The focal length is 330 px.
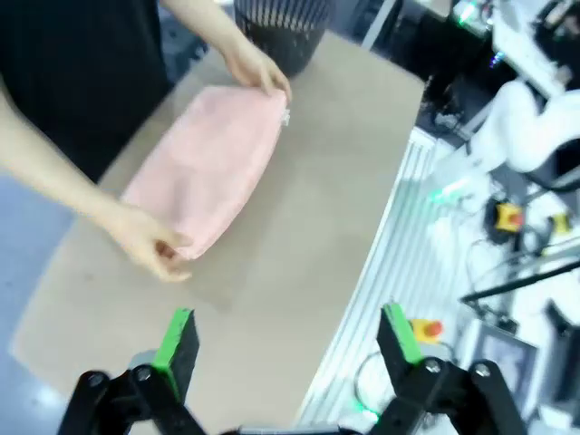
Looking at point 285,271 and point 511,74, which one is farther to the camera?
point 511,74

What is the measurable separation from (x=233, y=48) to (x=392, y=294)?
0.712 m

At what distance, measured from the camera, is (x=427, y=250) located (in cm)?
90.4

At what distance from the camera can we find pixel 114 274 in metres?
0.589

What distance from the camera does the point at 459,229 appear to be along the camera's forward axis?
37.29 inches

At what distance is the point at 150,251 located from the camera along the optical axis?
0.459m

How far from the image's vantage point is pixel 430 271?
88.5cm

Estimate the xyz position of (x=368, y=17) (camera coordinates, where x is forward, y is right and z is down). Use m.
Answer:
(2.284, 0.648, -1.679)

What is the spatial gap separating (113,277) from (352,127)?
65.7 centimetres

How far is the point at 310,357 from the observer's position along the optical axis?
0.615 m

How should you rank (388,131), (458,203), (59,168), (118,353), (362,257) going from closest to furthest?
(59,168), (118,353), (362,257), (388,131), (458,203)

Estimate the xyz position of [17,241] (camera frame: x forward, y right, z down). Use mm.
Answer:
(1308, -1420, 96)

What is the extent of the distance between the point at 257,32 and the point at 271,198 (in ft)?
1.234

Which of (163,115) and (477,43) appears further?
(477,43)

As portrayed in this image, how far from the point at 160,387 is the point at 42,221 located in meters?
1.788

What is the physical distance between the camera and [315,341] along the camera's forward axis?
62.7 cm

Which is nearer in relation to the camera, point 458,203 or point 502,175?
point 458,203

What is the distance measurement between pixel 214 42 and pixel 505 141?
71.8 cm

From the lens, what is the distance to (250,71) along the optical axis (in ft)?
2.046

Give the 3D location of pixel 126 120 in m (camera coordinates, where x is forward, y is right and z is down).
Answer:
(0.638, -0.355, -0.225)

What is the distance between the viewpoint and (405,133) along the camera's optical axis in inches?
33.11

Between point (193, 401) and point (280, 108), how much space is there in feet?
1.975

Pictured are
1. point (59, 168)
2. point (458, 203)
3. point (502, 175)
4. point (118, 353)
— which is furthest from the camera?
point (502, 175)
